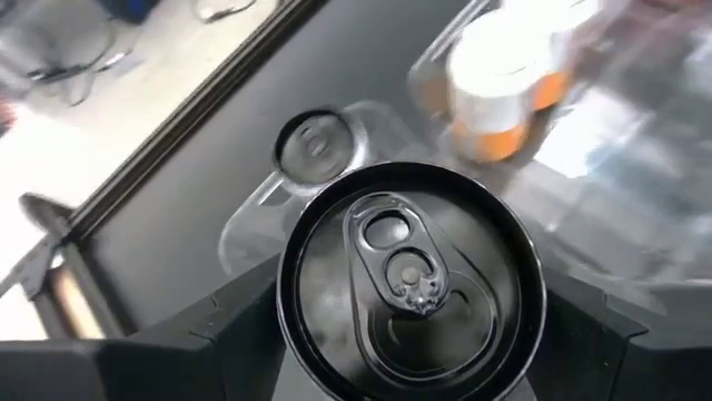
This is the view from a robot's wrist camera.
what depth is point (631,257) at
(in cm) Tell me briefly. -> Point (631,257) lies at roughly 31.3 centimeters from the camera.
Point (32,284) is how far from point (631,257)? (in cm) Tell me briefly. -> Straight-line distance, point (631,257) to point (32,284): 63.1 centimeters.
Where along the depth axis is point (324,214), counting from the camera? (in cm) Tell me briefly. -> Point (324,214) appears at a camera distance of 9.2 centimeters.
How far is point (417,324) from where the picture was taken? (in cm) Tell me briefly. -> From the lens, point (417,324) is about 8.0 centimeters away.
